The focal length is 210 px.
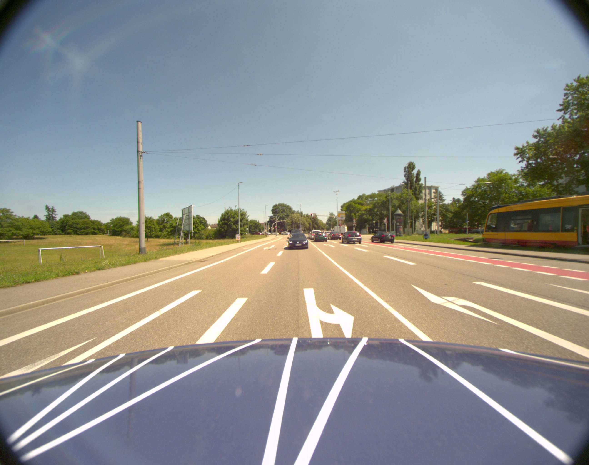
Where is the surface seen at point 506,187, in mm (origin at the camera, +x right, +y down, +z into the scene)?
(59364, -13418, 58254)

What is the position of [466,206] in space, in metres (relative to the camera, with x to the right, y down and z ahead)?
(57.79, -9.59, 70.14)

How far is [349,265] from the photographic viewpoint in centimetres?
964

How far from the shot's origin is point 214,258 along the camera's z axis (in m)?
14.5

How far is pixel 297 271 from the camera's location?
875 cm

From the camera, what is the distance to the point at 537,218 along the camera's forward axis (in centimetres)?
1396

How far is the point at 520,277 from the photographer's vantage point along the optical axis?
663cm

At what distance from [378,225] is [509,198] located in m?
36.0

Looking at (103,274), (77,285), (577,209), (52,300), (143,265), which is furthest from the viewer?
(577,209)

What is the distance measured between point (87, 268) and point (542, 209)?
26902 mm

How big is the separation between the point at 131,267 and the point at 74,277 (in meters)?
2.62

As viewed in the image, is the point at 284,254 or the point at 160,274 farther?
the point at 284,254

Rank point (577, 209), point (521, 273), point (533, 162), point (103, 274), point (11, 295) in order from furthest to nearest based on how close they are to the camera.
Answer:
point (533, 162) → point (577, 209) → point (103, 274) → point (521, 273) → point (11, 295)

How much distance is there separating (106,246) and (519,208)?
73757mm

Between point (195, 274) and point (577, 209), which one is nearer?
point (195, 274)

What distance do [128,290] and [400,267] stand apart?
9997mm

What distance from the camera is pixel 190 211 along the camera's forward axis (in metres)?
34.3

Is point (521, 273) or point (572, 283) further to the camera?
point (521, 273)

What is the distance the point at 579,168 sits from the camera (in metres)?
23.7

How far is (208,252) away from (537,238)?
23749 mm

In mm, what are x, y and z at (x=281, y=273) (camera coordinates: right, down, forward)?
(-590, 1596, 8576)

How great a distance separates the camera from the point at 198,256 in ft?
48.8

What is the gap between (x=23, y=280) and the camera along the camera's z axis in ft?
24.1
